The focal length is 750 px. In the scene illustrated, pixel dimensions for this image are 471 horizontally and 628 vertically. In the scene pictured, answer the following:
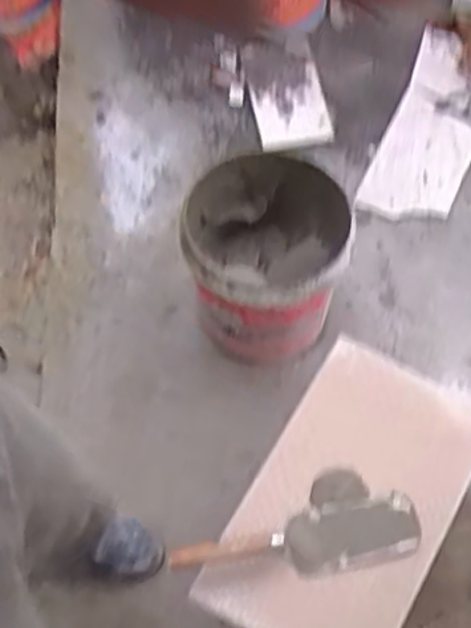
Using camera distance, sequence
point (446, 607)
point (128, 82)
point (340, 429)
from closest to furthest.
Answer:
point (340, 429)
point (446, 607)
point (128, 82)

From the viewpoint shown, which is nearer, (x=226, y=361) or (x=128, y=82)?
(x=226, y=361)

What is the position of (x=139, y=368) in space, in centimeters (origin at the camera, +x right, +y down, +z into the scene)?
(-20.0, 11.8, 160.7)

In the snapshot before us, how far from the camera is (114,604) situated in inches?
53.63

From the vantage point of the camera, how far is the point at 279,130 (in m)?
1.935

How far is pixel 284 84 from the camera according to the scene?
6.518 ft

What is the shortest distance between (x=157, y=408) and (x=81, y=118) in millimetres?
821

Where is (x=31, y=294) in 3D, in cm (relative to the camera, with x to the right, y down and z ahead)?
(-49.9, -4.2, 192.4)

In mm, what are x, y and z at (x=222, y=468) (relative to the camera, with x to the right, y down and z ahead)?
(-27, 317, 1531)

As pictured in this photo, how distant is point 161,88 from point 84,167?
31.8 centimetres

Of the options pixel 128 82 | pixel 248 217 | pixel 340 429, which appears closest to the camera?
pixel 340 429

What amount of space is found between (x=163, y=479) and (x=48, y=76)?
1305 mm

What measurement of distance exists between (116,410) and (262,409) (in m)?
0.307

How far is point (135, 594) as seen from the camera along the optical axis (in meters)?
1.374

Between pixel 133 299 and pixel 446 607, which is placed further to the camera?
pixel 133 299

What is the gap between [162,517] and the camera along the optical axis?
151.0 cm

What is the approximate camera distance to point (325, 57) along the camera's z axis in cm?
212.3

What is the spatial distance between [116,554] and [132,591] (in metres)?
0.081

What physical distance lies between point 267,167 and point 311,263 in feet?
0.669

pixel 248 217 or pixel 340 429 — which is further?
pixel 248 217

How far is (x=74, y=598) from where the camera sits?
54.57 inches

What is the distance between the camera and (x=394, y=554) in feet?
3.517

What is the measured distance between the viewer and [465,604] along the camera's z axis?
139.5 cm
